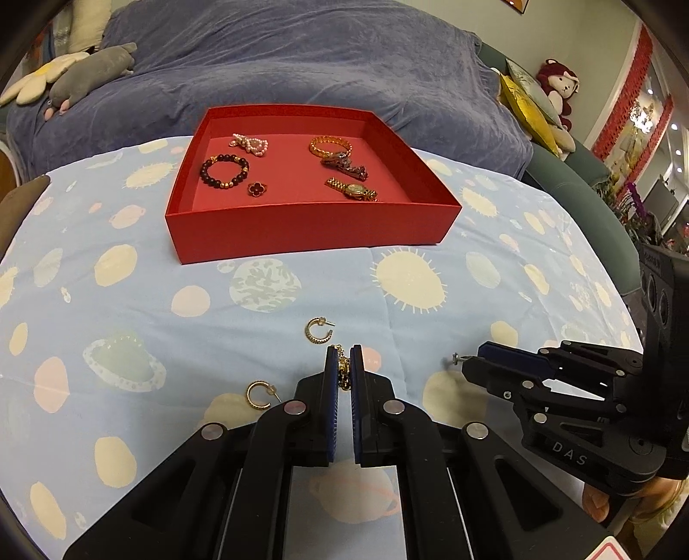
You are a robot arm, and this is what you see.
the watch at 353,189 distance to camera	26.8 cm
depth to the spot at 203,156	26.6 cm
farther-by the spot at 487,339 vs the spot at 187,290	3.5 cm
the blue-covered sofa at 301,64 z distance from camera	72.1 cm
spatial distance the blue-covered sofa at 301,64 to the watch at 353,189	83.4 cm
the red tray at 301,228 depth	19.2 cm
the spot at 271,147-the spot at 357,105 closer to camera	the spot at 271,147
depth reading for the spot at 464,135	81.7 cm
